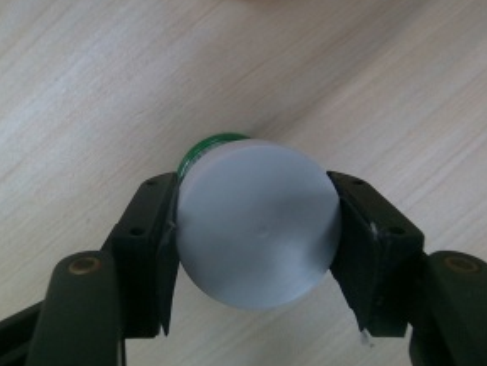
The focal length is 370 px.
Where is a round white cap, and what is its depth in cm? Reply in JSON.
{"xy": [256, 229], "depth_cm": 8.7}
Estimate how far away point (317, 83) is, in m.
0.137
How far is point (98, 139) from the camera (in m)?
0.130
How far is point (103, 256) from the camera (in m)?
0.071
